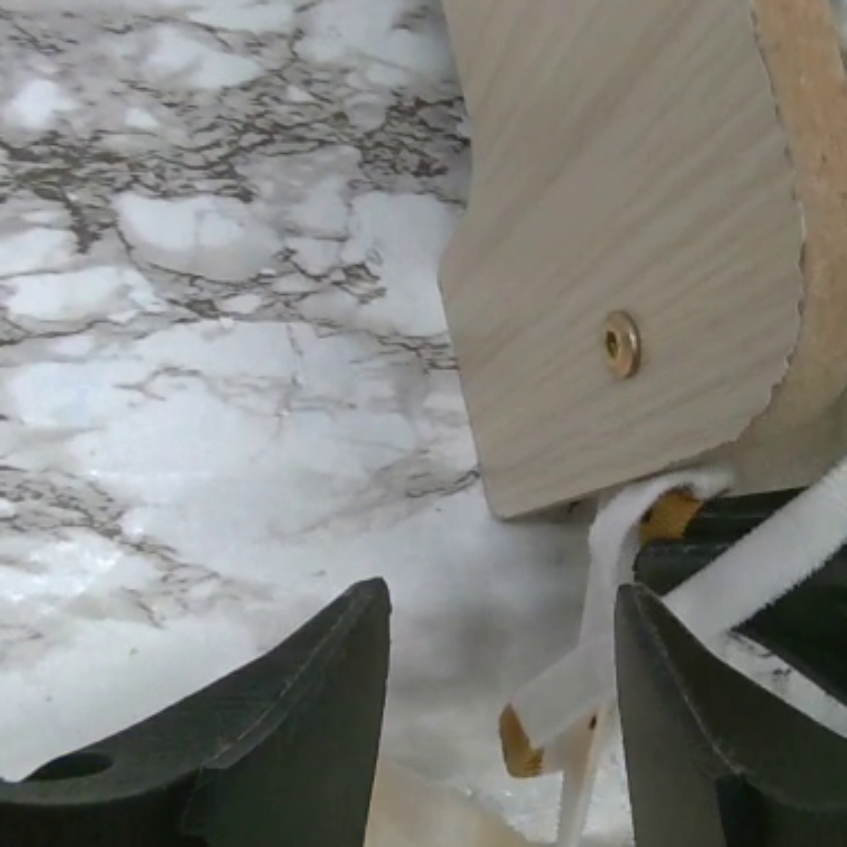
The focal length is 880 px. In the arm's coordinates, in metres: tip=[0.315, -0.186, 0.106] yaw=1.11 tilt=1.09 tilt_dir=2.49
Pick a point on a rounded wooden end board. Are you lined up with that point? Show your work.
Rounded wooden end board: pixel (675, 173)
Going straight down, the gripper lands at: (397, 620)
Offset right in the picture ≈ 0.019 m
Offset up in the picture ≈ 0.066 m
Picture right, in the arm's axes = (cos(yaw), sin(yaw)) = (cos(1.11), sin(1.11)) = (0.445, 0.896)
Picture up, in the arm's axes = (-sin(yaw), cos(yaw)) = (-0.896, 0.445)
Move = offset right × picture right + offset up × picture up = 0.019 × (0.445, 0.896) + 0.066 × (-0.896, 0.445) = (-0.051, 0.046) m
Target = tip + move = (0.315, -0.186) + (-0.051, 0.046) = (0.264, -0.140) m
Length of the move = √((-0.051)² + 0.046²) = 0.069 m
Lined up (within 0.02 m)? 0.069 ≥ 0.02, so no
